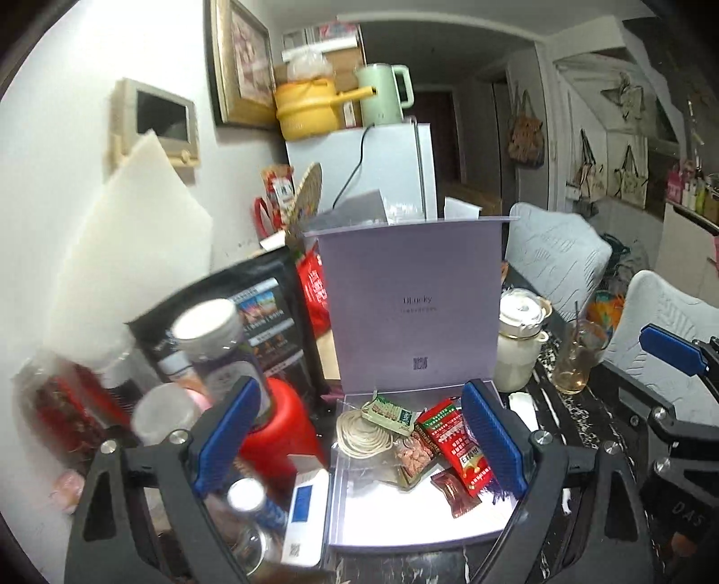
Please compare the spot at pixel 250,354 and the spot at pixel 297,412 and say which is nearer to the camera.

the spot at pixel 250,354

Camera-to-spot at pixel 529,115 range?

~148.0 centimeters

Along the viewing direction, how far away is the spot at pixel 317,435?

~39.3 centimeters

Which is farther out, the spot at pixel 345,450 or the spot at pixel 397,201?

the spot at pixel 397,201

What distance separates the spot at pixel 262,99 from the camera?

~69.9 centimeters

